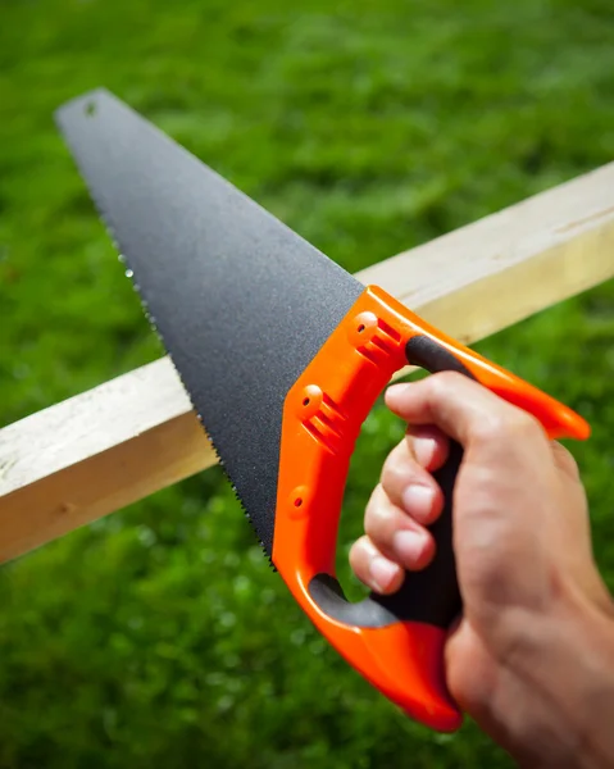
<question>If you measured from the camera, would the black rubber grip at x=440, y=572 or the hand saw at x=287, y=382 be closer? Format: JSON</question>
<answer>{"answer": "black rubber grip"}</answer>
<question>How far from the camera would you say the saw blade at x=210, y=286 is in cm? Roughly is fine. Format: JSON</question>
<answer>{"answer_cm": 64}</answer>
<question>Please give distance of the saw blade at x=210, y=286 from the orange plastic handle at x=323, y=487. Use cm. Roughly is fine. Format: JSON</question>
<answer>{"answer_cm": 17}</answer>
<question>From the camera, how far is the orange plastic handle at x=323, y=487 in cm? Roughly is fine. Format: JSON</question>
<answer>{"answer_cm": 52}</answer>
<question>Work out how far the spot at x=435, y=558 is from the camera's viewpoint. Use cm. Roughly is fine. Format: JSON</question>
<answer>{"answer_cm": 49}</answer>
